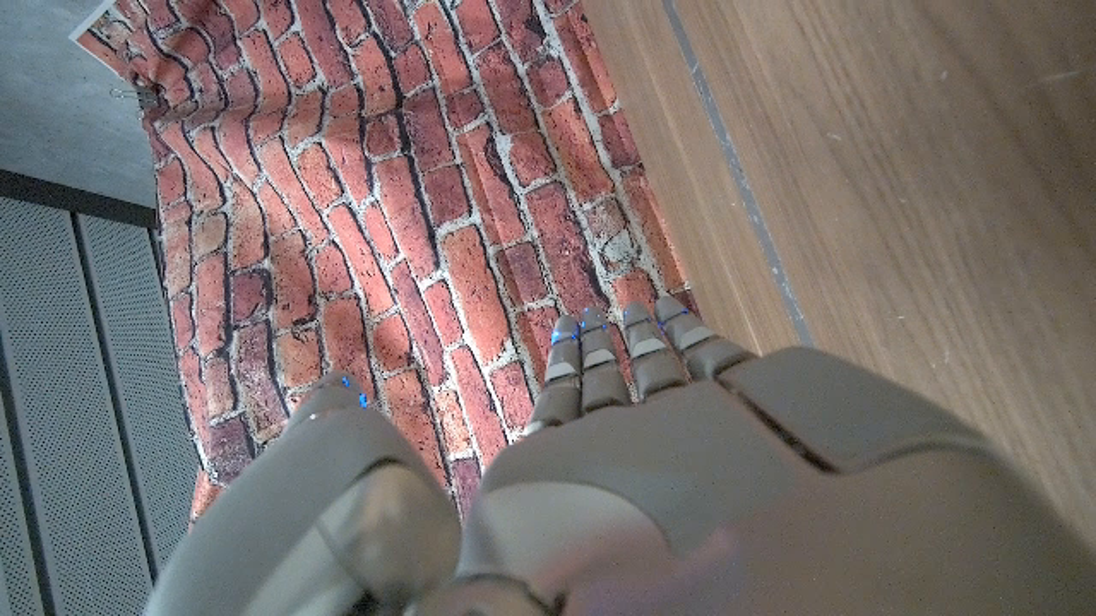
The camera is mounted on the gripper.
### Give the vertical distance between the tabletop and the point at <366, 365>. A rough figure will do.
500 millimeters.

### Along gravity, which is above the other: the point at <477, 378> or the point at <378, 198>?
The point at <378, 198>.

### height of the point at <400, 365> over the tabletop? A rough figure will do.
453 millimeters.

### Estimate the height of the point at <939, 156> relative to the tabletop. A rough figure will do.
0 millimeters.

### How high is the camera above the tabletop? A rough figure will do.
126 millimeters.

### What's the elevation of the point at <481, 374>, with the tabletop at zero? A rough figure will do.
310 millimeters.

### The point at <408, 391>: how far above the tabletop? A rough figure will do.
450 millimeters.

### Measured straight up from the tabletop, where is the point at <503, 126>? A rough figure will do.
172 millimeters.

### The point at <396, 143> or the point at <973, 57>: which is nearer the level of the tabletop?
The point at <973, 57>.

